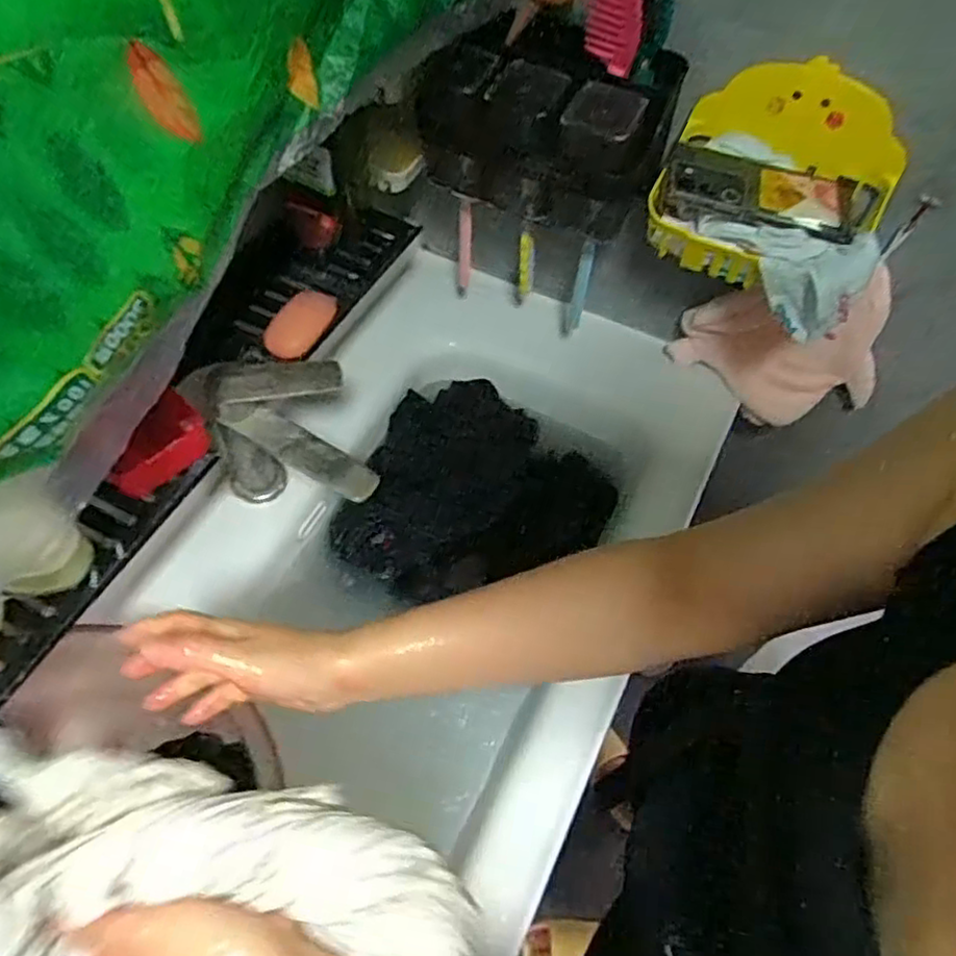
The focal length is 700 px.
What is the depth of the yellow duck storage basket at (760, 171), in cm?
61.9
